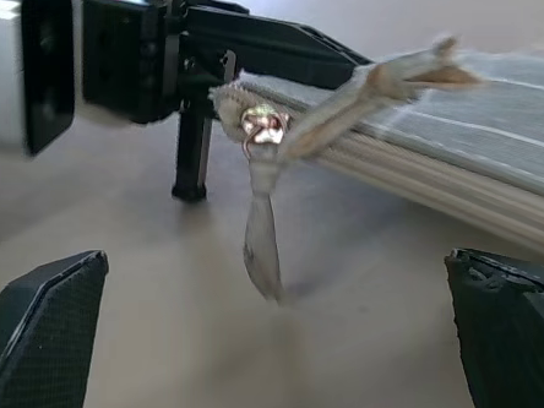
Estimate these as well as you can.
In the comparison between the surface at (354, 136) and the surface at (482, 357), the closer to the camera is the surface at (482, 357).
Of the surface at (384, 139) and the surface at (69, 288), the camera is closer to the surface at (69, 288).
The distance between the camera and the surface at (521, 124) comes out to 13.7 centimetres.
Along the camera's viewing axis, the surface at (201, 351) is 14.8 centimetres out.
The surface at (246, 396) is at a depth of 13.5 centimetres.
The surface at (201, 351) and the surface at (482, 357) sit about 8.7 centimetres from each other.
